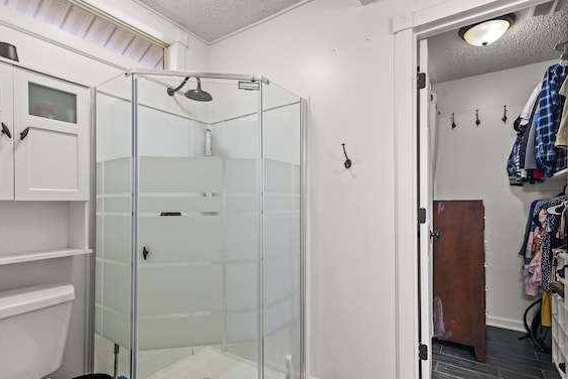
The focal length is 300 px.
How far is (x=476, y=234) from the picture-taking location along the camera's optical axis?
2.42 m

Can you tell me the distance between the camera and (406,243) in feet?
5.38

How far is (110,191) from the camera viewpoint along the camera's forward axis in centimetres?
164

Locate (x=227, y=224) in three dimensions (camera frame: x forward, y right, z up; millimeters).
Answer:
(1623, -308, -189)

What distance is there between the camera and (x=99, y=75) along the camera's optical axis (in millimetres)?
1839

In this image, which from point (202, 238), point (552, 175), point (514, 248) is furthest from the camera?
point (514, 248)

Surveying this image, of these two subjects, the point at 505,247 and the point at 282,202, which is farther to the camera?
the point at 505,247

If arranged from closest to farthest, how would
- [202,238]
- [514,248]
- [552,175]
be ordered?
[202,238] < [552,175] < [514,248]

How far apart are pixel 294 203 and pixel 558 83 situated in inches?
66.1

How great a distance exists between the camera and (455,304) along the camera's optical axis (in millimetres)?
2458

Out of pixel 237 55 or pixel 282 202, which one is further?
pixel 237 55

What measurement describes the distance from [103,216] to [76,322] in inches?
24.8

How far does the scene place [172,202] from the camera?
1.53 meters

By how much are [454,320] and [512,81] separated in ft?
7.40

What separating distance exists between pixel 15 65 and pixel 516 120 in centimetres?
354

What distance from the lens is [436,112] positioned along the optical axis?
9.80 feet

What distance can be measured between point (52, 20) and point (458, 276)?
3.25 m

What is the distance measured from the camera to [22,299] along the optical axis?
4.34ft

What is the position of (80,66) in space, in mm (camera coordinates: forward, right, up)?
(1748, -1182, 712)

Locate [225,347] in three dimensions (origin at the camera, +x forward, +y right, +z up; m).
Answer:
(1.66, -0.33, -0.88)

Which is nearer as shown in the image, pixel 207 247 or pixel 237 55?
pixel 207 247

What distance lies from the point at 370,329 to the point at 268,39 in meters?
2.02

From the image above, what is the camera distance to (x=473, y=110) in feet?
10.1
